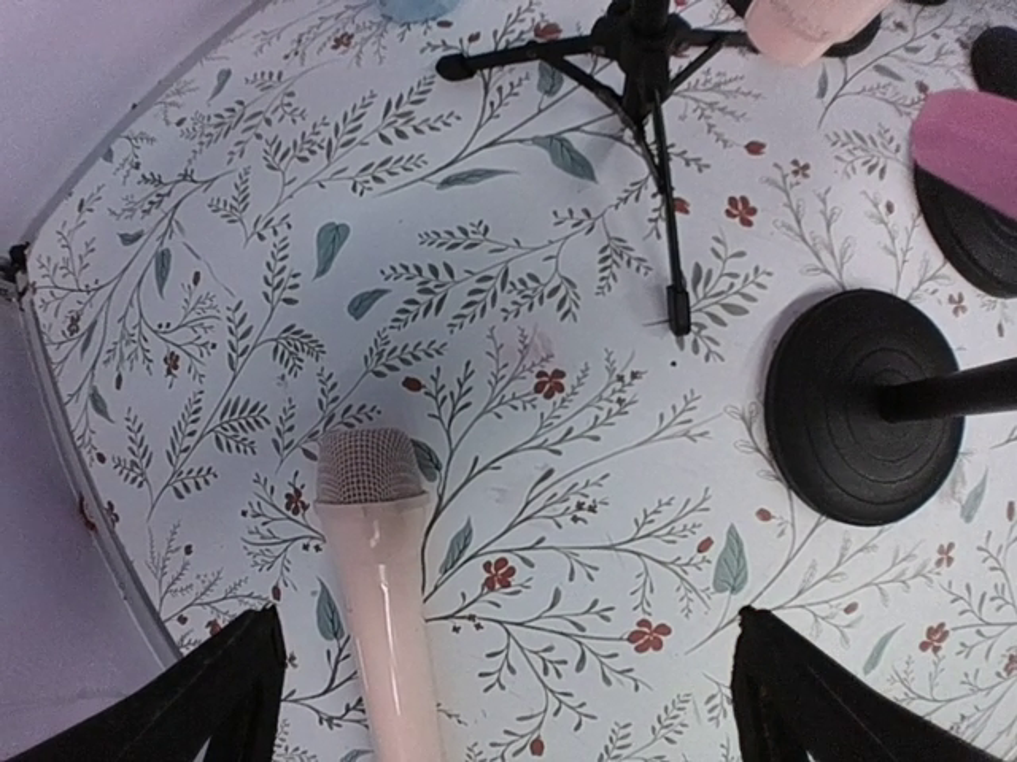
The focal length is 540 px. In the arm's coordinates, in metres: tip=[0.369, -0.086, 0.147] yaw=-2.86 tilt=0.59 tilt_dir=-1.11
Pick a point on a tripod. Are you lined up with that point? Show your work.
Tripod: at (638, 32)
Going straight down, the gripper lands at: (544, 530)
Error right in the picture ≈ 0.045 m
Error up in the picture ≈ 0.194 m
Picture right, in the arm's axes = (cos(yaw), sin(yaw)) = (cos(-2.86), sin(-2.86)) = (-0.961, -0.278)
Picture up, in the arm's axes = (-sin(yaw), cos(yaw)) = (0.278, -0.961)
Move = error right × picture right + error up × picture up = 0.045 × (-0.961, -0.278) + 0.194 × (0.278, -0.961) = (0.011, -0.199) m
Target = tip + move = (0.369, -0.086) + (0.011, -0.199) = (0.380, -0.285) m
Distance to move = √(0.011² + (-0.199)²) = 0.199 m
Lined up (within 0.02 m)? 0.199 ≥ 0.02, so no
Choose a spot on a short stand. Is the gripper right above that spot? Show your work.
Short stand: at (870, 400)
Going straight down, the gripper lands at: (544, 530)
Error right in the picture ≈ 0.153 m
Error up in the picture ≈ 0.054 m
Picture right, in the arm's axes = (cos(yaw), sin(yaw)) = (cos(-2.86), sin(-2.86)) = (-0.961, -0.278)
Picture up, in the arm's axes = (-sin(yaw), cos(yaw)) = (0.278, -0.961)
Move = error right × picture right + error up × picture up = 0.153 × (-0.961, -0.278) + 0.054 × (0.278, -0.961) = (-0.132, -0.094) m
Target = tip + move = (0.369, -0.086) + (-0.132, -0.094) = (0.237, -0.180) m
Distance to move = √((-0.132)² + (-0.094)²) = 0.162 m
Lined up (within 0.02 m)? 0.162 ≥ 0.02, so no
